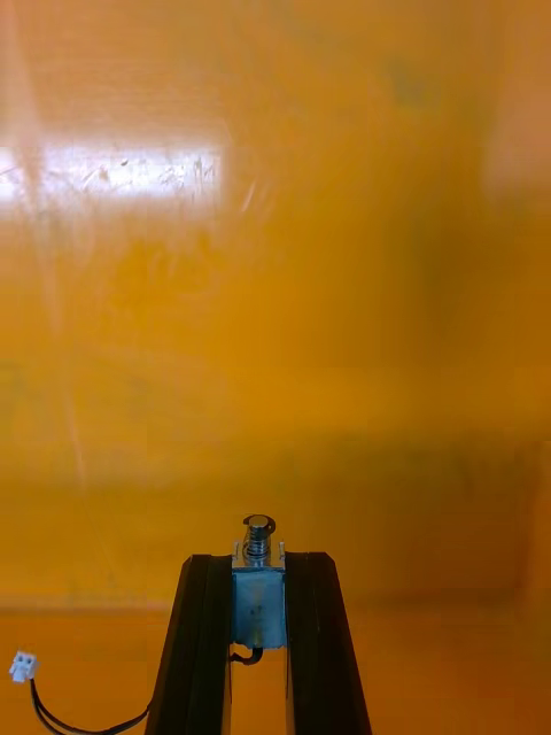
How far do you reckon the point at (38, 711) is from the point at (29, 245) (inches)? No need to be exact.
Estimated: 5 in.
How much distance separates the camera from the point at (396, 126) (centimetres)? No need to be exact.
That's 11 cm.
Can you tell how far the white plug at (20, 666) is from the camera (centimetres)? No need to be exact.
15 cm from the camera.
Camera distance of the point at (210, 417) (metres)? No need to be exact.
0.14 m from the camera.
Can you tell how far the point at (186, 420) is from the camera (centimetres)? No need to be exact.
I'd say 14 cm.
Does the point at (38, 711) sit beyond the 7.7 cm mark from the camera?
Yes
